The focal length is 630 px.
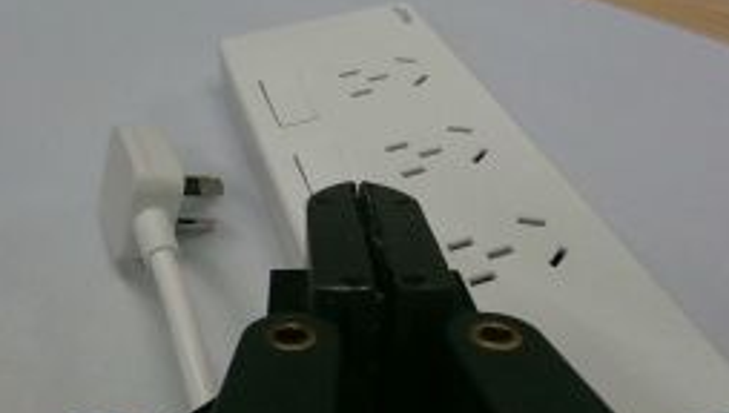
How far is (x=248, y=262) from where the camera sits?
0.669ft

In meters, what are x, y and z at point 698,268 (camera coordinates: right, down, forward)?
(0.105, 0.019, 0.208)

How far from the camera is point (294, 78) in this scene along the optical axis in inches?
9.06

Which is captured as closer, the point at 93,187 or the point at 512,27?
the point at 93,187

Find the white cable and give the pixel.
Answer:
[176,311]

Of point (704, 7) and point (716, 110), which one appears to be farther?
point (704, 7)

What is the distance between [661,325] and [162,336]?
137 millimetres

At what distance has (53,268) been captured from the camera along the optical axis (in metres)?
0.200

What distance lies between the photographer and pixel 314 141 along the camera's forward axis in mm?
207

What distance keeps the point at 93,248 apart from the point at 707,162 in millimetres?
224

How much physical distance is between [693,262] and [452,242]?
0.280 feet

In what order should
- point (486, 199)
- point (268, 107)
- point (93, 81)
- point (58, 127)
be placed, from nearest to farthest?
point (486, 199), point (268, 107), point (58, 127), point (93, 81)

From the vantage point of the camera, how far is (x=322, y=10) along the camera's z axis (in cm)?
31.2

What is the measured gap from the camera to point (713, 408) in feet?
0.491

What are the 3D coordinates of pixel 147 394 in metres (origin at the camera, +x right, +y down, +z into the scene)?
(-0.061, 0.053, 0.171)

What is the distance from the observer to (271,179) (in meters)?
0.199

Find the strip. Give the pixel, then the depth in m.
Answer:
[351,136], 0.210 m

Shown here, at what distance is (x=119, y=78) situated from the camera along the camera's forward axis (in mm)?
271

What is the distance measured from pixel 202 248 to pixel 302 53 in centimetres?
8.8
